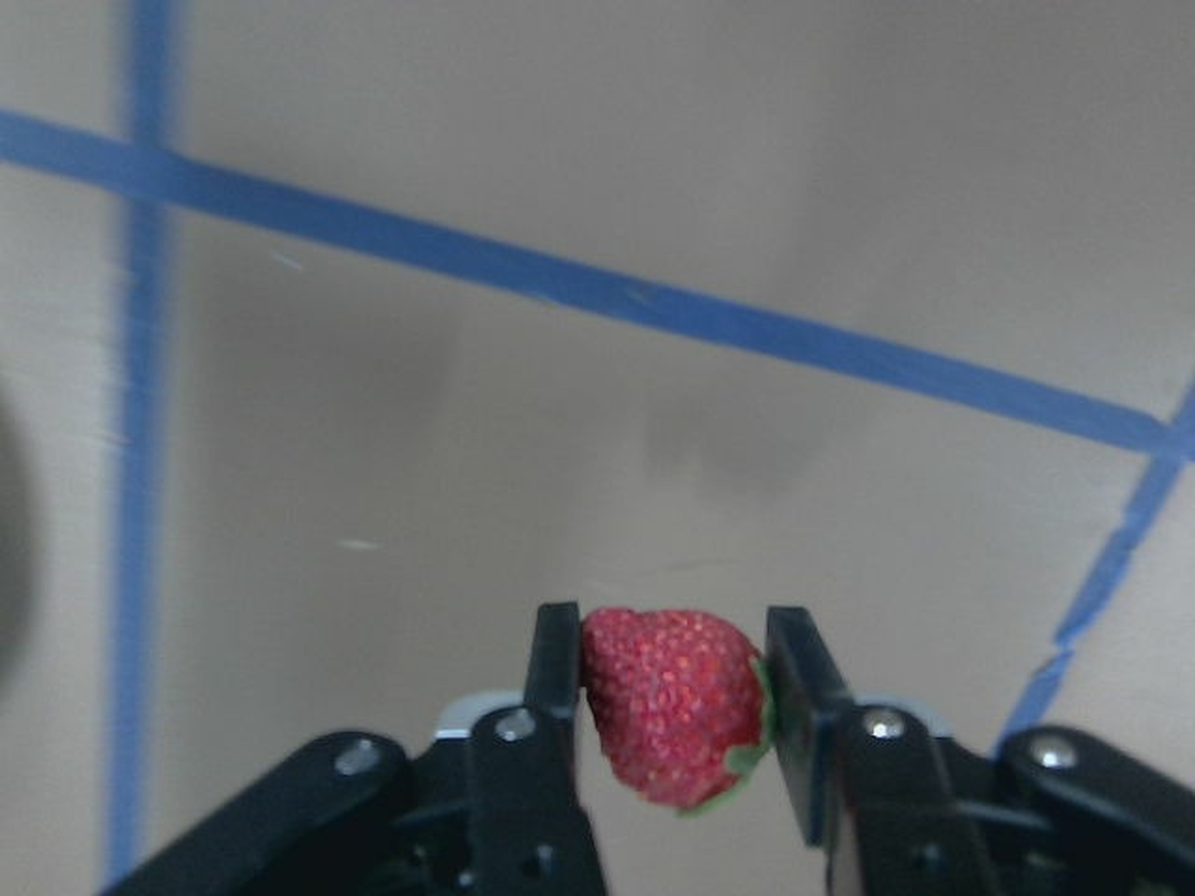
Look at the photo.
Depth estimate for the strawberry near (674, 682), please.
13.2 centimetres
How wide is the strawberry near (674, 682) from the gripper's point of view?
2.8 centimetres
